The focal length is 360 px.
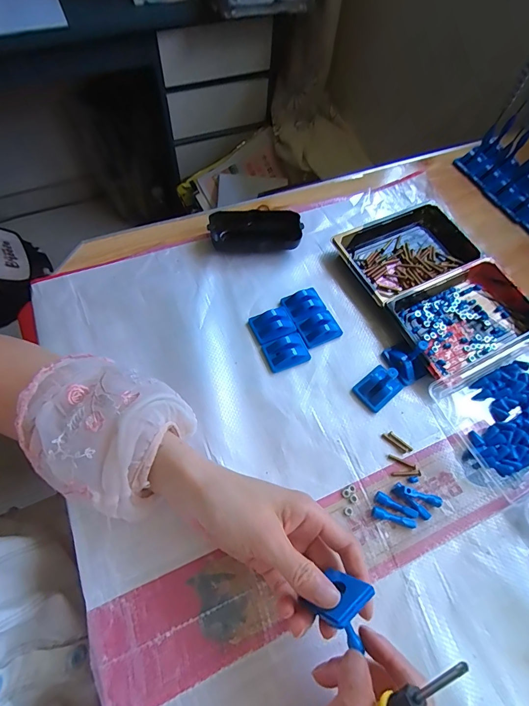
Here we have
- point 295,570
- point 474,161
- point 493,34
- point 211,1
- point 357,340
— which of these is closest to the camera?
point 295,570

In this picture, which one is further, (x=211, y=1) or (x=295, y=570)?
(x=211, y=1)

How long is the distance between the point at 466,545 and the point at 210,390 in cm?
26.7

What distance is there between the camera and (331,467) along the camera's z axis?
1.110 feet

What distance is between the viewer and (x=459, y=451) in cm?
35.6

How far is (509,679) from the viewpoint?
0.277 metres

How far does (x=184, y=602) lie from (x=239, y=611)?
43 millimetres

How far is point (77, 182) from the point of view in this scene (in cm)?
147.6

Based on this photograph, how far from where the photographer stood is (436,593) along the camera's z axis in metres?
0.298

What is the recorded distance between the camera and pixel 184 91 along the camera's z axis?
0.977 metres

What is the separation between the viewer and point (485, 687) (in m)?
0.274

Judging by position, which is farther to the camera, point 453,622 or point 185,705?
point 453,622

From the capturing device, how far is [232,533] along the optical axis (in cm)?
24.3

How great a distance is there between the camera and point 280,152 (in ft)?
3.625

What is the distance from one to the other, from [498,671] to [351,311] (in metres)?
0.335

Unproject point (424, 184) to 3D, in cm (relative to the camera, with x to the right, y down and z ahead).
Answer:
(23.0, -24.3, 52.4)

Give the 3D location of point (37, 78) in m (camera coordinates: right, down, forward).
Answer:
(-0.519, -0.626, 0.831)

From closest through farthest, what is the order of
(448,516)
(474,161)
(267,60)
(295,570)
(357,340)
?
(295,570) < (448,516) < (357,340) < (474,161) < (267,60)

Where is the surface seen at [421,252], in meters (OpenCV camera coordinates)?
(0.201, -0.129, 0.465)

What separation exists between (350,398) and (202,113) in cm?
100.7

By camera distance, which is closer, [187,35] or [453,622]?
[453,622]

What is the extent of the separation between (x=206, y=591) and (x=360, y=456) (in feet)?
0.571

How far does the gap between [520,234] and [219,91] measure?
2.947ft
